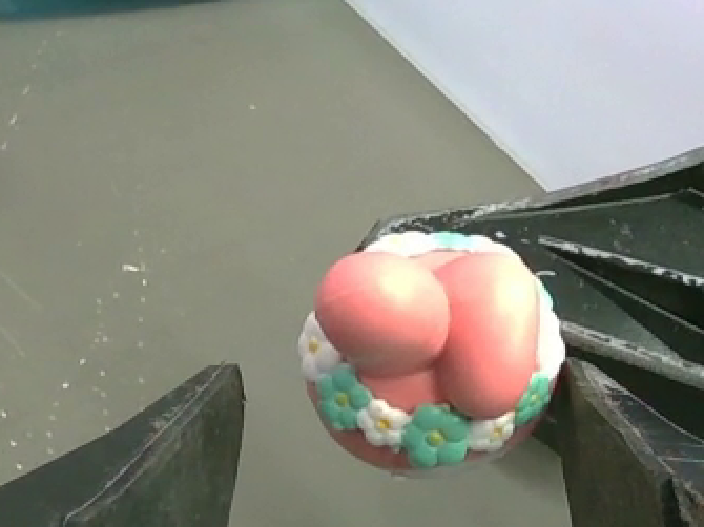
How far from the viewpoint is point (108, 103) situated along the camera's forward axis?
0.528m

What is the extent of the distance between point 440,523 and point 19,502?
37.3cm

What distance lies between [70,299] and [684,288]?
1.141ft

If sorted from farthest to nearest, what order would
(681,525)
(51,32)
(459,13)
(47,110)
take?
(459,13)
(51,32)
(47,110)
(681,525)

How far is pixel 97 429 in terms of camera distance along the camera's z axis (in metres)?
0.396

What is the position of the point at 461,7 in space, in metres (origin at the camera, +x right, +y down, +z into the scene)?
(0.093, -0.216, 0.692)

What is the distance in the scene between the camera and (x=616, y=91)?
24.78 inches

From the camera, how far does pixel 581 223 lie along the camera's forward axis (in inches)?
6.78

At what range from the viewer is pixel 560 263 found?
166 mm

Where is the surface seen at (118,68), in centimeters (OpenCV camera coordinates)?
(-15.4, -12.9, 55.1)

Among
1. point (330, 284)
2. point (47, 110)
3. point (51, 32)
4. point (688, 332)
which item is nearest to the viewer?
point (330, 284)

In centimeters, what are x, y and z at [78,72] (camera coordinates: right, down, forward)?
(-17.5, -12.2, 53.6)

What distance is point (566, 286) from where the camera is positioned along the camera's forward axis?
0.163 metres

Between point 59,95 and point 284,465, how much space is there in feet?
0.891

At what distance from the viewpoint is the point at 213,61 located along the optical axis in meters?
0.592

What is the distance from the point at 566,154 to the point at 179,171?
324mm

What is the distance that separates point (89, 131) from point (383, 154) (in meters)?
0.204

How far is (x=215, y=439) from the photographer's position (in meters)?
0.131

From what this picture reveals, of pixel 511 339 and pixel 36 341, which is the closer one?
pixel 511 339

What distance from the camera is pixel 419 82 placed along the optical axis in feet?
2.207

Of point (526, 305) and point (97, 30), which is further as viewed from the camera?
point (97, 30)

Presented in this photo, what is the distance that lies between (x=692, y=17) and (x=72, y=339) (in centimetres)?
46.4

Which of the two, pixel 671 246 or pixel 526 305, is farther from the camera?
pixel 671 246
